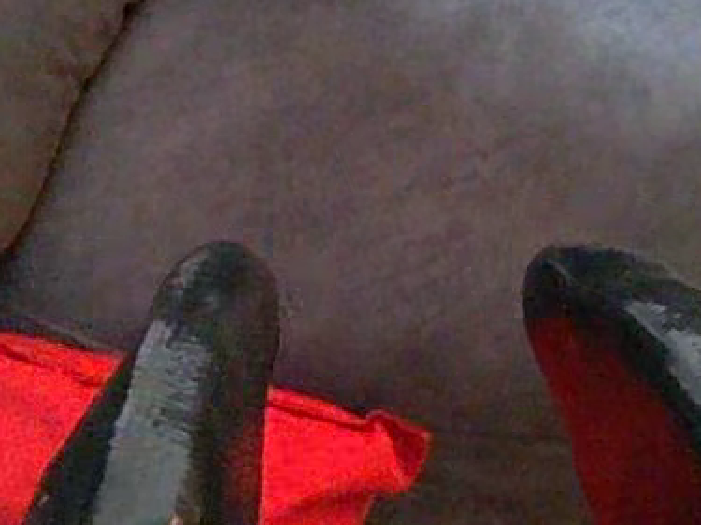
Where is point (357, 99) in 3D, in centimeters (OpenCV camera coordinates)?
(0.4, -8.1, 37.7)

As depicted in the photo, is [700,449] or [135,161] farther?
[135,161]

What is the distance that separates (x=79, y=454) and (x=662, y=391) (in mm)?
51

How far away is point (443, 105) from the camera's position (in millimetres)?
368

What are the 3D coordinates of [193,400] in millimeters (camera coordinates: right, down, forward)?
(-14, 12, 65)

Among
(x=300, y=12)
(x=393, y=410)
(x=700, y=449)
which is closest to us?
(x=700, y=449)

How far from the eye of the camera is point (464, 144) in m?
0.36

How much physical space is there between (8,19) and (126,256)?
0.12m

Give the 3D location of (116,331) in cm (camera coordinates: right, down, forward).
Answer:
(-10.9, 3.2, 34.6)

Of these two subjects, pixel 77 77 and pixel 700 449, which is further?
pixel 77 77

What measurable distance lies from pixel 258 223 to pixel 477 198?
10.1 centimetres

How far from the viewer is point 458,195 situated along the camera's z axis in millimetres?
345

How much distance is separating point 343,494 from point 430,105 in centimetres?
19.0

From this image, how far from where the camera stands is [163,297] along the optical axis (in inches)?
3.20

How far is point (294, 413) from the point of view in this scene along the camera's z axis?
0.30 meters

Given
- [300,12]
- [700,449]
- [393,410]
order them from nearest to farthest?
[700,449] < [393,410] < [300,12]

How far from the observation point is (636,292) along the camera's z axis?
0.08 meters

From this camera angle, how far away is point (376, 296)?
33.3 centimetres

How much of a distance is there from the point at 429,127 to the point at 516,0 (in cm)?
9.8

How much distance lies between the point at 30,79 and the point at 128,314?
0.397 feet

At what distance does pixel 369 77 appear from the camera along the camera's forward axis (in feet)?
1.26

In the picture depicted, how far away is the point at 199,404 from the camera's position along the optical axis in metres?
0.07
